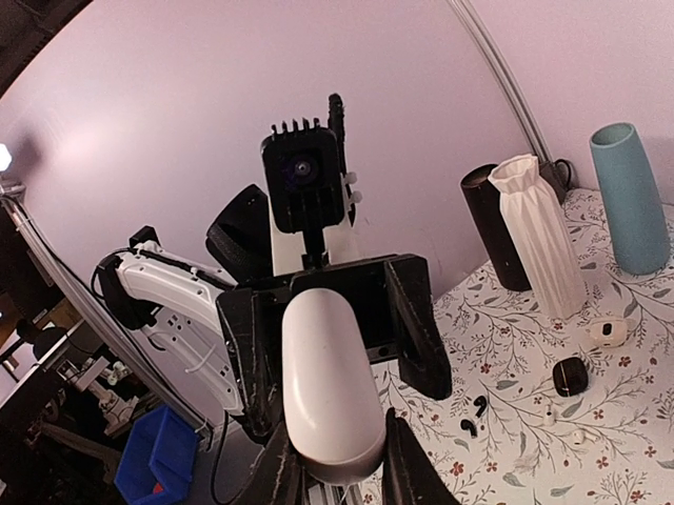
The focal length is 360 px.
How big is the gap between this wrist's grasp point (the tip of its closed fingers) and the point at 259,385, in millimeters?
38

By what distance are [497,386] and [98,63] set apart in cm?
89.2

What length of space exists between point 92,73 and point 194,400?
0.739 metres

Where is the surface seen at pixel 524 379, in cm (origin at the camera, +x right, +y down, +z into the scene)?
(25.3, 17.5, 42.2)

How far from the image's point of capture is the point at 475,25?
62.9 centimetres

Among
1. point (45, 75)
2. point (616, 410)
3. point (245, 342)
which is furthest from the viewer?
point (45, 75)

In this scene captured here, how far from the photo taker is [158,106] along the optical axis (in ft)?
1.907

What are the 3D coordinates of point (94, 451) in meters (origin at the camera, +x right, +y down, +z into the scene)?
(-1.064, 0.878, 1.142)

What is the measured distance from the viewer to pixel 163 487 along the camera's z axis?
0.545 meters

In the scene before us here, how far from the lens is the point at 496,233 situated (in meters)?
0.524

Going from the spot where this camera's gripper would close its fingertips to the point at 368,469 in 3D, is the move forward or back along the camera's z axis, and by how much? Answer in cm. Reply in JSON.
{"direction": "back", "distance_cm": 2.2}

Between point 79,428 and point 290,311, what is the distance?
1.704 metres

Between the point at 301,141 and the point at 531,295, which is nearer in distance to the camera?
the point at 301,141

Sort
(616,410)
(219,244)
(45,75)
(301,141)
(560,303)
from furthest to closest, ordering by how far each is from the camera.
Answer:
(45,75), (560,303), (616,410), (219,244), (301,141)

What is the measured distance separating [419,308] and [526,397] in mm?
368

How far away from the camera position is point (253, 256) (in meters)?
0.258

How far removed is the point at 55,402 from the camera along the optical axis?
1129 mm

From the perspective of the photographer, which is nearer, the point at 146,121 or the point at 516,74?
the point at 146,121

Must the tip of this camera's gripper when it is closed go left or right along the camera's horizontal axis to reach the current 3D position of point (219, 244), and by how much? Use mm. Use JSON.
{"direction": "left", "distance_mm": 91}

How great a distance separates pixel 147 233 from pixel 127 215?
0.838 ft

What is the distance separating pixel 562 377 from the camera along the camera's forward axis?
1.186ft

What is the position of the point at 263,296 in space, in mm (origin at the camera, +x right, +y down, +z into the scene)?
(-41, 25, 191)

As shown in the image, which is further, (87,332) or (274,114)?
(87,332)

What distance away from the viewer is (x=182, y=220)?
644 mm

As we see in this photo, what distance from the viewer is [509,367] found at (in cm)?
45.7

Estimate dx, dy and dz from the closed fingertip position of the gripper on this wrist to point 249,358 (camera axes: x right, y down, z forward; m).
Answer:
(-0.036, -0.011, 0.037)

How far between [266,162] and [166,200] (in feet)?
1.810
